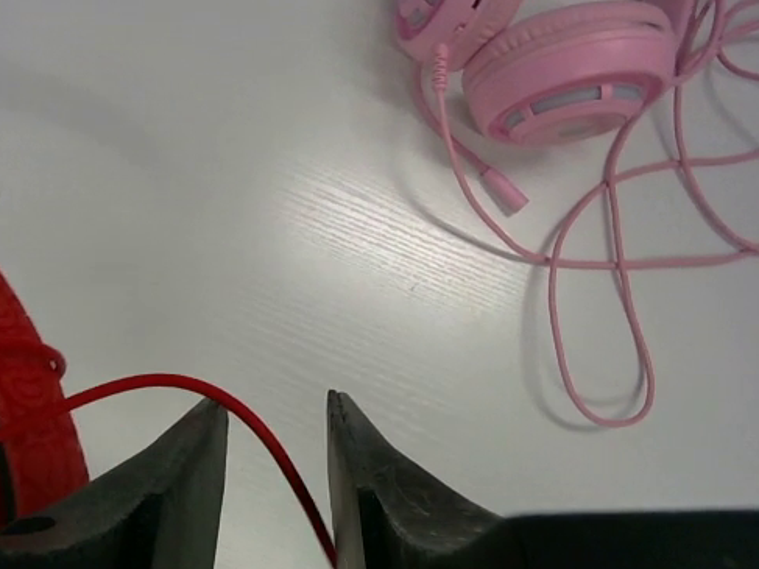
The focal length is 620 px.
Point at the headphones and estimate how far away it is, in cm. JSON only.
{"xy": [563, 75], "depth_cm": 29.5}
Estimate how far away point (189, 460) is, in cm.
10.0
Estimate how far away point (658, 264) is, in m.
0.394
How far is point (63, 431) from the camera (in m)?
0.148
